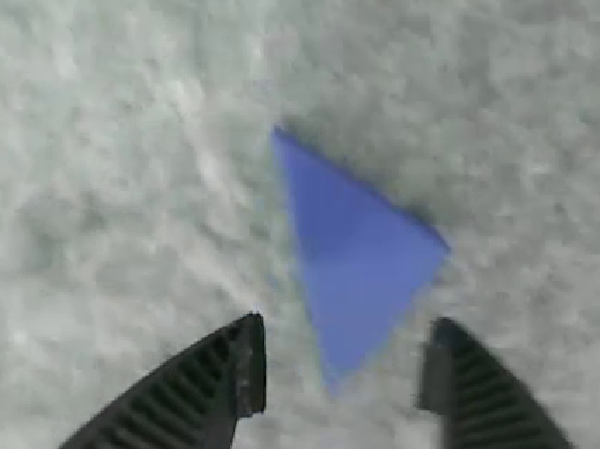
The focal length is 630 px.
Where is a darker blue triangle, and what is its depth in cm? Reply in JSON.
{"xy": [353, 243], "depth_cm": 14.5}
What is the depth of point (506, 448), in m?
0.092
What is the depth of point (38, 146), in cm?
14.1
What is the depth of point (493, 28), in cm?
13.5
